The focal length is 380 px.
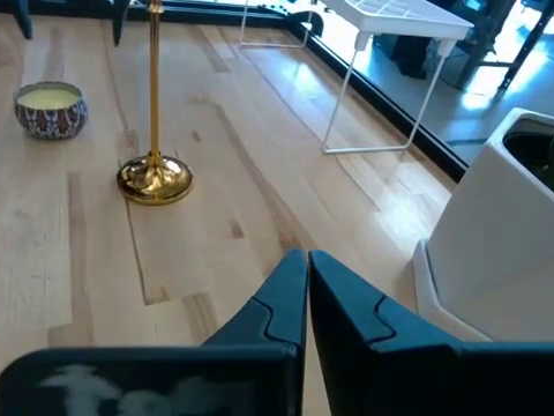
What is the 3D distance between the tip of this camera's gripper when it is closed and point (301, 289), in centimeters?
3.2

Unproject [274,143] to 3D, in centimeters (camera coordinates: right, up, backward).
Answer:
(-0.3, 7.3, -43.0)

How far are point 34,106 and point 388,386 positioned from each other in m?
0.420

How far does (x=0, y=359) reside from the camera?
0.693ft

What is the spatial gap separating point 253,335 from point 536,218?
20.1 cm

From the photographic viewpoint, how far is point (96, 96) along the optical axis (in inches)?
17.20

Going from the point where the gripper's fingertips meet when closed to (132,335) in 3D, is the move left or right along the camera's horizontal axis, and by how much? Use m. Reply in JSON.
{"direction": "left", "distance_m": 0.102}

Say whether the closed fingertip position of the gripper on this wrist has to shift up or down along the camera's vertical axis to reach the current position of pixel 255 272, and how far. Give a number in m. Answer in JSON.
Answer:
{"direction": "down", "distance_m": 0.032}

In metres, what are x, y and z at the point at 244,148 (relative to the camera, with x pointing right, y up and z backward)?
(-0.036, 0.065, -0.413)

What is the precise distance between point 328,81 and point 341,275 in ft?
1.825

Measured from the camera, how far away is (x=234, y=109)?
0.474 metres

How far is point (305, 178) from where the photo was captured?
391 millimetres

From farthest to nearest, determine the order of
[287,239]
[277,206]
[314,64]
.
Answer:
[314,64] → [277,206] → [287,239]

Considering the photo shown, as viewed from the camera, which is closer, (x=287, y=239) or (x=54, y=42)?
(x=287, y=239)

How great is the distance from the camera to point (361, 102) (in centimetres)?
56.0

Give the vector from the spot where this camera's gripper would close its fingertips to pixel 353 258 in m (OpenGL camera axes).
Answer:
(0.055, -0.025, -0.211)

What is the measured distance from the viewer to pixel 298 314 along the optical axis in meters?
0.068

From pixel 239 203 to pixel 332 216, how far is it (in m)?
0.089

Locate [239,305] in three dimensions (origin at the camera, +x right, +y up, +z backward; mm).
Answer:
(-26, -69, -266)

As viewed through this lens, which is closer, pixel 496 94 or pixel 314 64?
pixel 314 64

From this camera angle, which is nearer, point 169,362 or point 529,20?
point 169,362

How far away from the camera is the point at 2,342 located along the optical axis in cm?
21.8

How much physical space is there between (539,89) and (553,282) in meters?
4.022

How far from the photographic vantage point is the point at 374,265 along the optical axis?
31.9 cm

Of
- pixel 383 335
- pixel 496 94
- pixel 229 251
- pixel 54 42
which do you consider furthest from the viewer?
pixel 496 94

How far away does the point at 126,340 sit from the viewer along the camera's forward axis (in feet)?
0.765

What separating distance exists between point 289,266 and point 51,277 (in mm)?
229
